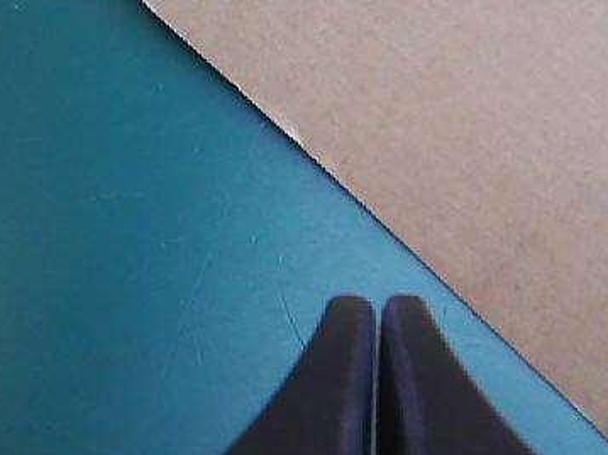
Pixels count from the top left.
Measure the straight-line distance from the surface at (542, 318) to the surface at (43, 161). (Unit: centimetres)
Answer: roughly 13.8 cm
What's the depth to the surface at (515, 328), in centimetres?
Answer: Roughly 20.7 cm.
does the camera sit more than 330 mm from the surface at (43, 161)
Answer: No
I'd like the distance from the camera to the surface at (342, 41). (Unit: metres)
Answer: I'd say 0.230 m.
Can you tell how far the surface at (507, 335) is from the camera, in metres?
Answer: Estimated at 0.207 m.
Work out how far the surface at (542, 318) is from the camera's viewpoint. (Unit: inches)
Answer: Its depth is about 8.2 in.
